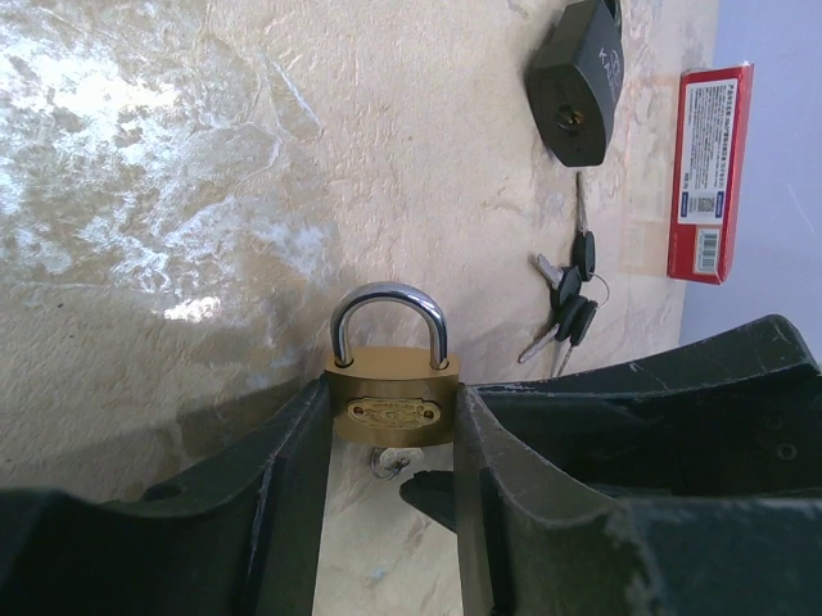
By true physical size, the smaller of the small brass padlock near <392, 392> and the red box near <714, 96> is the small brass padlock.
Pushing the black padlock near <574, 76> to the red box near <714, 96> moves it, in depth from the camera, farther
Which way the key near <583, 250> moves to reach the small brass padlock near <392, 392>, left or right in the image: left.
Pushing the small brass padlock near <392, 392> to the red box near <714, 96> moves it, in depth from the camera, farther
For the small brass padlock near <392, 392> versus the red box near <714, 96> in the camera frame, the vertical direction is down.
